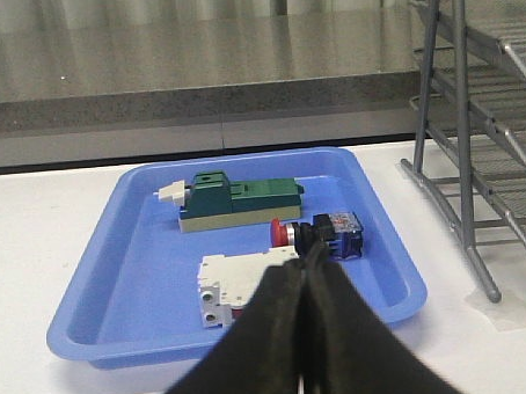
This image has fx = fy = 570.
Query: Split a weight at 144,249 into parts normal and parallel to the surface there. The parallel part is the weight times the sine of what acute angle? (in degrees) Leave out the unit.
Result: 1
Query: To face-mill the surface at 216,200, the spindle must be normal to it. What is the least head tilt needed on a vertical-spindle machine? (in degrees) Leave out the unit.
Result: 87
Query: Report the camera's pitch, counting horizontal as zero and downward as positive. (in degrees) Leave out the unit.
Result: 26
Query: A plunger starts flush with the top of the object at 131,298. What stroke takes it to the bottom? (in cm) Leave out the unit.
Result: 2.9
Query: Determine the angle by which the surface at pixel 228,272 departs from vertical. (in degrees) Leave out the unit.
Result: 89
